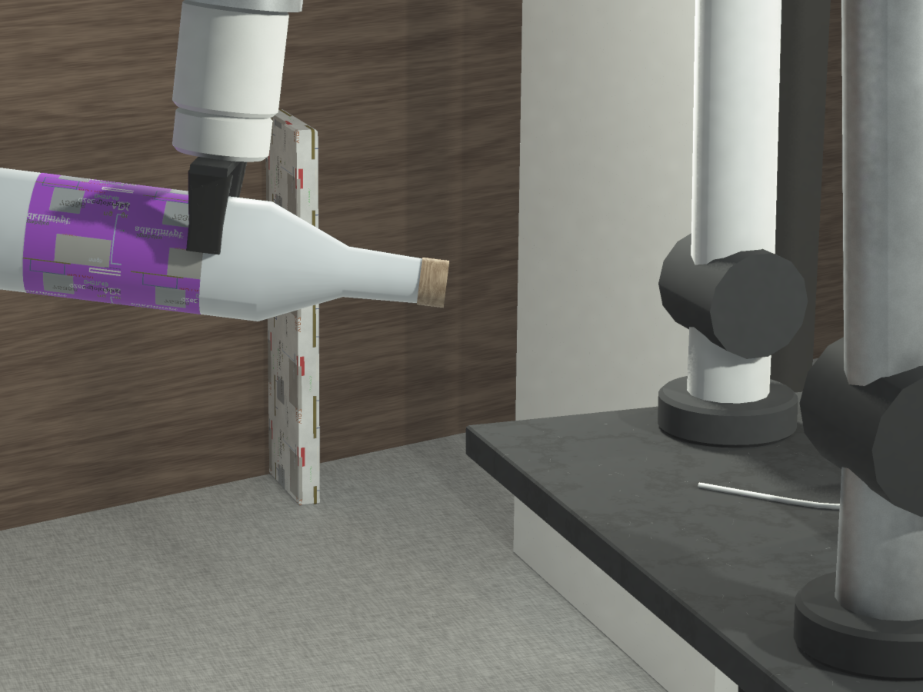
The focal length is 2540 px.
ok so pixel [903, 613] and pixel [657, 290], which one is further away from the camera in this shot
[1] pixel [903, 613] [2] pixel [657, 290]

[2] pixel [657, 290]

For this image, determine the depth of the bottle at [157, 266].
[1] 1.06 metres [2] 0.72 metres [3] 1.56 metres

[3] 1.56 metres

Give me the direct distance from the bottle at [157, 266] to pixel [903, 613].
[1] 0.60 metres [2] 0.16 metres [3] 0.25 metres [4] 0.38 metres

[1] 0.60 metres

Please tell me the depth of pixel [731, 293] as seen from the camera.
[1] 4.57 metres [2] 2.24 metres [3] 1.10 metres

[2] 2.24 metres

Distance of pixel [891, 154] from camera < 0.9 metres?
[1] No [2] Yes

[1] No

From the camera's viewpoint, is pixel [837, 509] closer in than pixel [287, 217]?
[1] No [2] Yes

[1] No

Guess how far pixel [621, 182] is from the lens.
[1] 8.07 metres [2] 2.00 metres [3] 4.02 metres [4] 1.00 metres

[3] 4.02 metres

